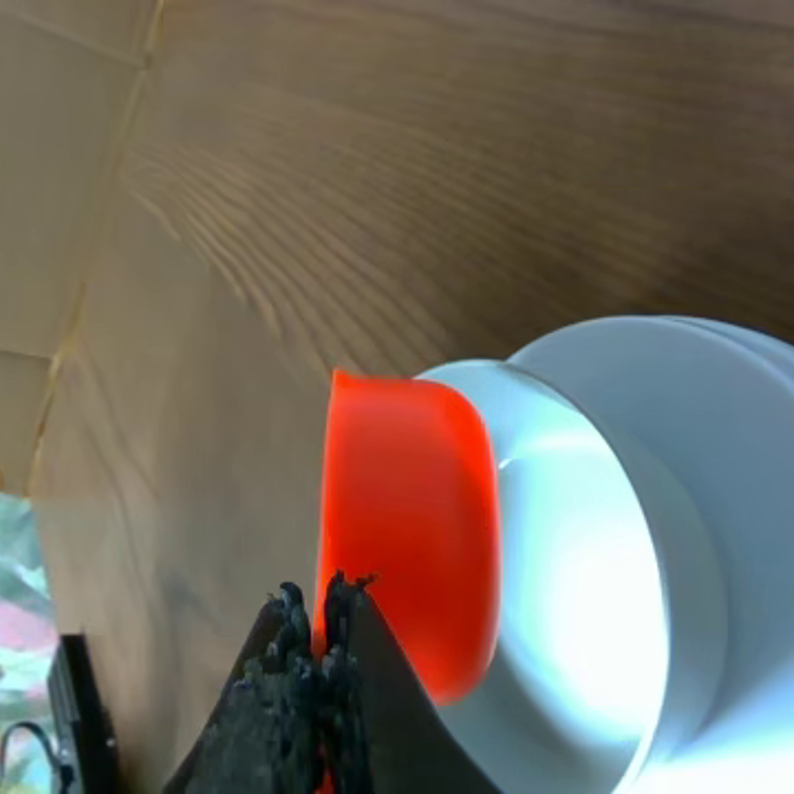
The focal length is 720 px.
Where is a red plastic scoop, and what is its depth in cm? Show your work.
Position in the image: (409, 532)
Endpoints: (322, 534), (500, 545)
Size in pixels = √((500 - 322)² + (545 - 534)²) = 178 px
Actual size ≈ 3.1 cm
Depth = focal length × actual size / size in pixels = 720 × 3.1 / 178 = 12.5 cm
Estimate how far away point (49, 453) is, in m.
0.908
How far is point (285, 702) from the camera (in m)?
0.068
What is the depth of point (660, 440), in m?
0.186
